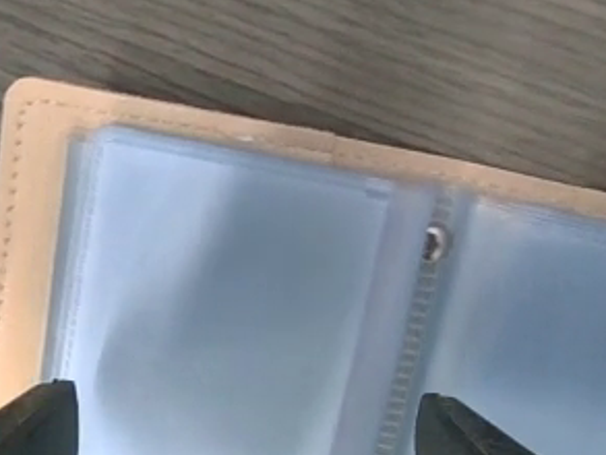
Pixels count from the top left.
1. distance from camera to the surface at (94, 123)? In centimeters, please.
17.7 centimeters.
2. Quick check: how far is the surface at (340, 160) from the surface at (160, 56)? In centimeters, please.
4.3 centimeters.
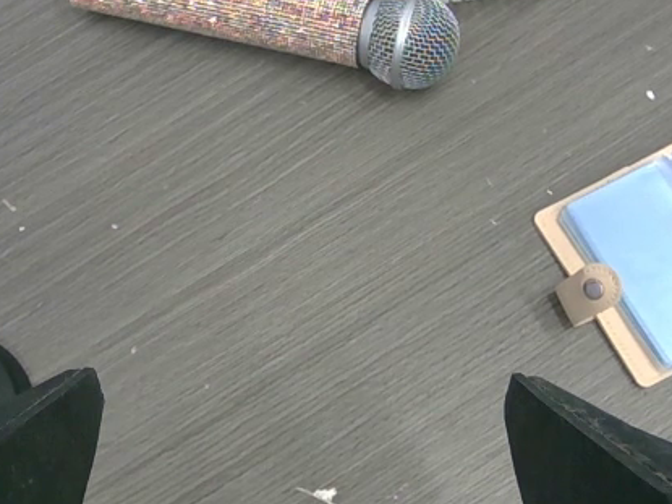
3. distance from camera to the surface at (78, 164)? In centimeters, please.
40.8 centimeters.
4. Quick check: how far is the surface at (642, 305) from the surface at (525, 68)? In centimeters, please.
14.7 centimeters.
